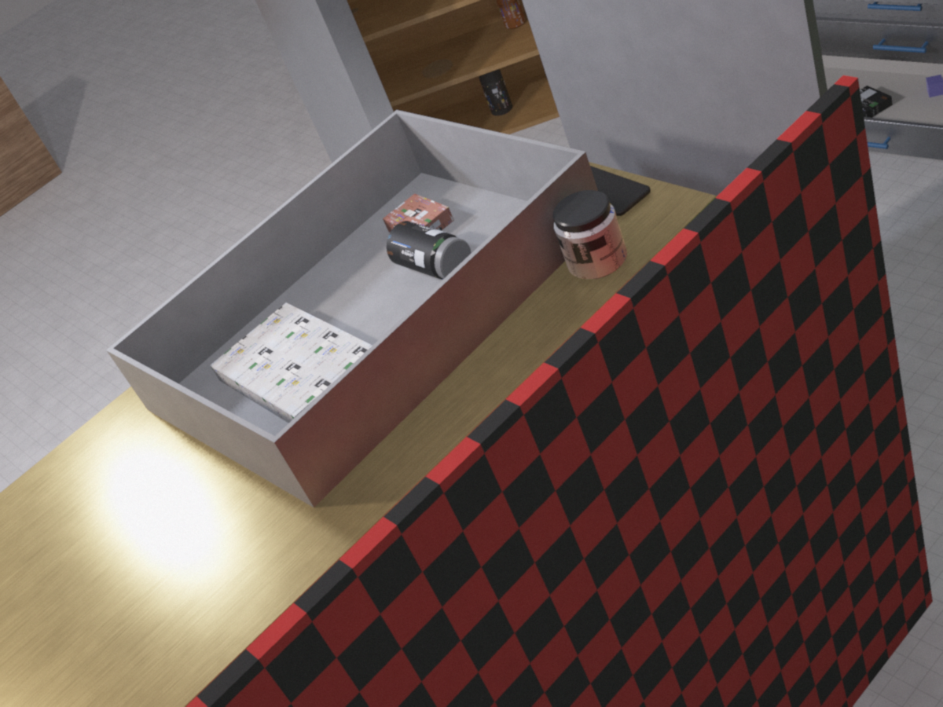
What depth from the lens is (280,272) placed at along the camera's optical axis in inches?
74.90

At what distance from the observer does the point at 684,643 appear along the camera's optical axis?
5.138 ft

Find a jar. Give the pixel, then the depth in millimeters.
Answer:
[426,249], 1769 millimeters

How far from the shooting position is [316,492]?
1540 mm

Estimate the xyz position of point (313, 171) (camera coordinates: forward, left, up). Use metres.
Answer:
(3.833, 0.485, 0.560)

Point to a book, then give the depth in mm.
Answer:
[288, 360], 1730 mm

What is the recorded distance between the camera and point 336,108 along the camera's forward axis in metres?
3.284

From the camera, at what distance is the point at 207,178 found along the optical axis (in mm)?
4027

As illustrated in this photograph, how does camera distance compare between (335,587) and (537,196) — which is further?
(537,196)

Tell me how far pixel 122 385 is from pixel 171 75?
6.080 ft

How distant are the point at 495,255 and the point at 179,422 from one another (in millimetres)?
497

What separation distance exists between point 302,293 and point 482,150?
1.147 feet

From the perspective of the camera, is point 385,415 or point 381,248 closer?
point 385,415

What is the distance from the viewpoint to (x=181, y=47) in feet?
16.151

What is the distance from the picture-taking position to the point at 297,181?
12.543ft

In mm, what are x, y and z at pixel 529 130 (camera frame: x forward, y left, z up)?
(3600, -167, 644)

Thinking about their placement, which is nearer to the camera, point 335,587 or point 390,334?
point 335,587

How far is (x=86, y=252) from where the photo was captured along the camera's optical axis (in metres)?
3.921

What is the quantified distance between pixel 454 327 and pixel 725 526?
0.428 meters
